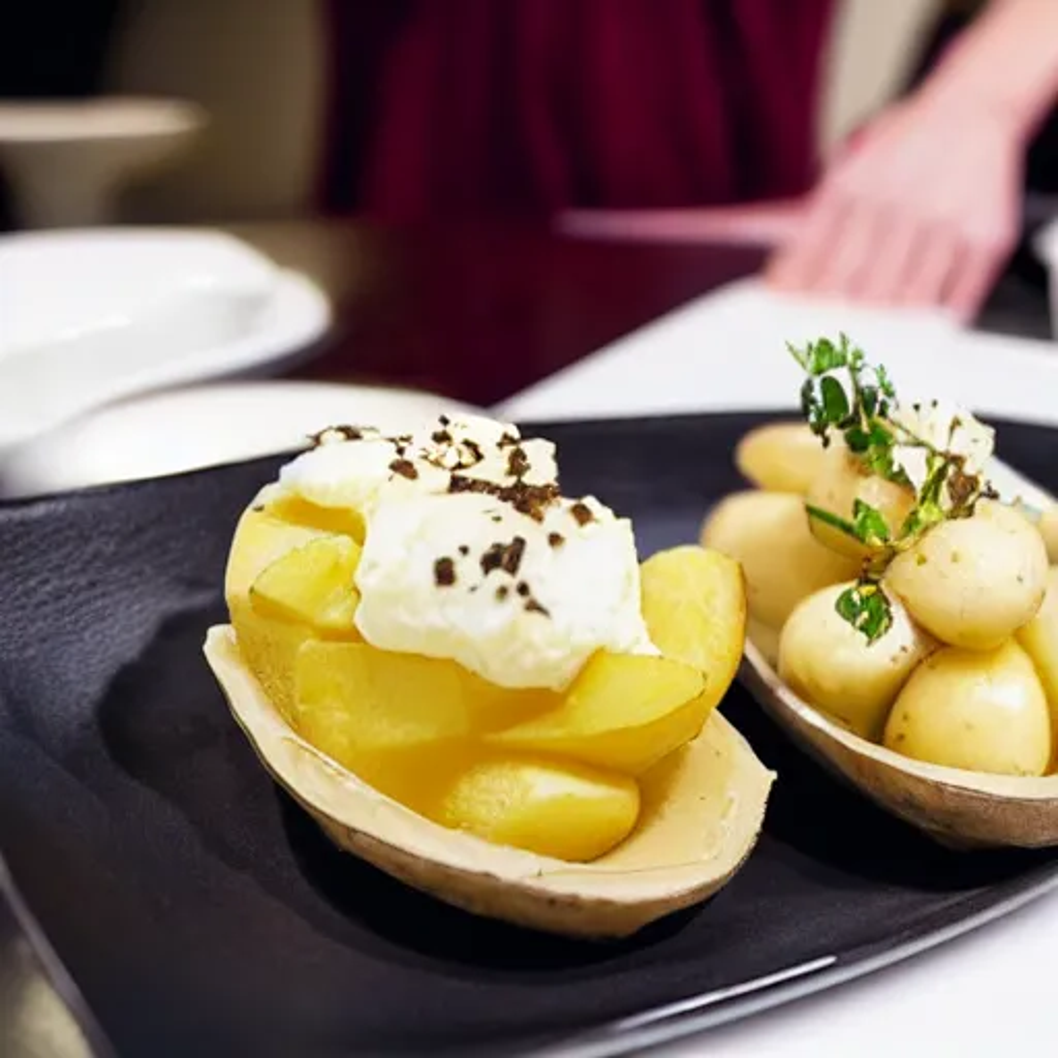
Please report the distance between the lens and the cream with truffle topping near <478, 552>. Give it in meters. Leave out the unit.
0.350
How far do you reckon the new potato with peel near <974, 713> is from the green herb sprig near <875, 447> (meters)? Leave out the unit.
0.057
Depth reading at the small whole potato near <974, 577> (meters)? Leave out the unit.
0.365
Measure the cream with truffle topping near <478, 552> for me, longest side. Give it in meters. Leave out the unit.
0.067
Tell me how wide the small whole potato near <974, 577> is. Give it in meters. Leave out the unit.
0.025
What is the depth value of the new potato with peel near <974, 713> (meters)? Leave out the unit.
0.363
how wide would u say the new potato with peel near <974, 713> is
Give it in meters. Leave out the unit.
0.027
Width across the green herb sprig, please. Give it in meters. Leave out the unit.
0.030
